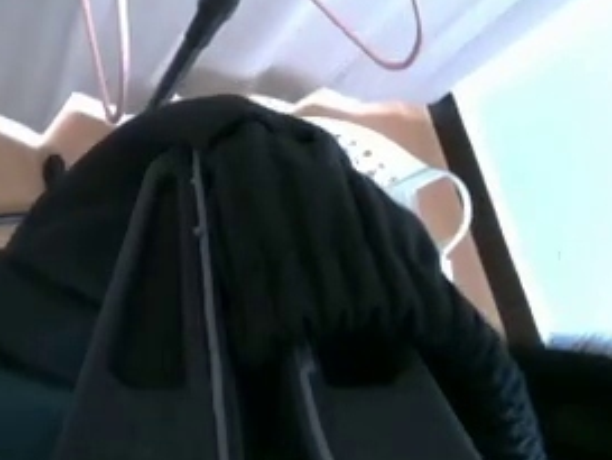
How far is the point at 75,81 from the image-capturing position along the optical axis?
4.272 feet

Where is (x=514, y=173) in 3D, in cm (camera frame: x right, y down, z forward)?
(45.4, -12.9, 174.0)

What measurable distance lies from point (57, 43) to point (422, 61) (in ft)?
2.691

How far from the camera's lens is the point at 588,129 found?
157.2 centimetres

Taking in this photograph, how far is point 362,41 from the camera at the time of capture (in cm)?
146.1

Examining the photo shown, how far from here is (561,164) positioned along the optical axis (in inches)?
64.30

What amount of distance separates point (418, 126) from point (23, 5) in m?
1.099

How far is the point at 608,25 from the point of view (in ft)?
4.939

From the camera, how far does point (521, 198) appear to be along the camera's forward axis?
5.696 feet

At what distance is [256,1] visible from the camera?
4.031 feet

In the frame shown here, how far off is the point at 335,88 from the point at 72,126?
0.584 meters

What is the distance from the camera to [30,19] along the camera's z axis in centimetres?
110.4

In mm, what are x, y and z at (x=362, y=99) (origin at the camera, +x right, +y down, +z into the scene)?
(126, -309, 1769)

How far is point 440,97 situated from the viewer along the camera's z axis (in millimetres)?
1887

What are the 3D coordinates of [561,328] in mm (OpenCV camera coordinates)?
(532, 207, 1693)
